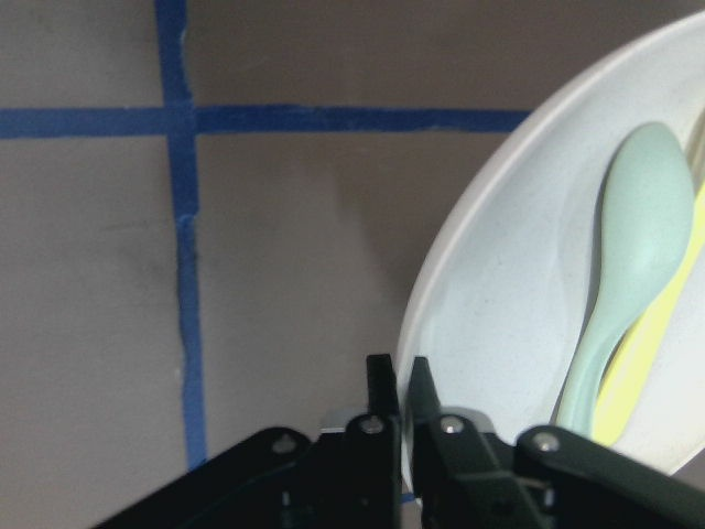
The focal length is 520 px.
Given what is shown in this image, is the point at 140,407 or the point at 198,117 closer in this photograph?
the point at 198,117

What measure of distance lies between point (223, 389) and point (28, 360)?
82 mm

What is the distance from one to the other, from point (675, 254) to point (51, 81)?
213 mm

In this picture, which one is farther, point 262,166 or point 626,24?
point 626,24

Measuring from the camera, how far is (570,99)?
13.5 cm

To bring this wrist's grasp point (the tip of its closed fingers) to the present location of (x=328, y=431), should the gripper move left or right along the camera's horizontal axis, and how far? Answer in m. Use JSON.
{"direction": "left", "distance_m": 0.018}

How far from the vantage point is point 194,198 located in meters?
0.202

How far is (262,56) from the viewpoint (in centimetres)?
18.7

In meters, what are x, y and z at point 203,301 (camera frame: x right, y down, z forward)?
(-0.068, 0.017, 0.223)

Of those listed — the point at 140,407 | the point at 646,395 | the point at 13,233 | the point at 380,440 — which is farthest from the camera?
the point at 140,407

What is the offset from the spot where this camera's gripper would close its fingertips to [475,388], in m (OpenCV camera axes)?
(0.028, 0.005, 0.020)

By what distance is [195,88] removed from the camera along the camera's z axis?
0.605 ft

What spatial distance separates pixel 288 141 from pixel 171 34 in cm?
5.5

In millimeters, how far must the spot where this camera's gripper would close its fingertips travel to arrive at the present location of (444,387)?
22

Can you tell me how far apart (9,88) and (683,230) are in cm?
22.3

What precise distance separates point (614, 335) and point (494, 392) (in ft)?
0.160

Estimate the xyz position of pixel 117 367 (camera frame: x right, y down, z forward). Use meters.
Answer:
(-0.106, 0.046, 0.224)

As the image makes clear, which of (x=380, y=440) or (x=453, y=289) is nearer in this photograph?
(x=380, y=440)

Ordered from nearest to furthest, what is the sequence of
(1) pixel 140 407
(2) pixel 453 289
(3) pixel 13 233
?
(2) pixel 453 289
(3) pixel 13 233
(1) pixel 140 407

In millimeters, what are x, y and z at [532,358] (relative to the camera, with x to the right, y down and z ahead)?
(61, 34, 184)

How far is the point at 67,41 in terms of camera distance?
0.544 feet

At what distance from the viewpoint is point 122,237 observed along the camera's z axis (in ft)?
0.656

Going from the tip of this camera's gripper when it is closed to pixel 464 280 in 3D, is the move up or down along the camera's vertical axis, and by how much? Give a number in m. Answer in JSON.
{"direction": "up", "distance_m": 0.033}

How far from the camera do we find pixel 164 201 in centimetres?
19.9

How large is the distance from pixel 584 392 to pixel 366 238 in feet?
0.359

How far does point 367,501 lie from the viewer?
0.267 ft

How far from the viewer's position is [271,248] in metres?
0.222
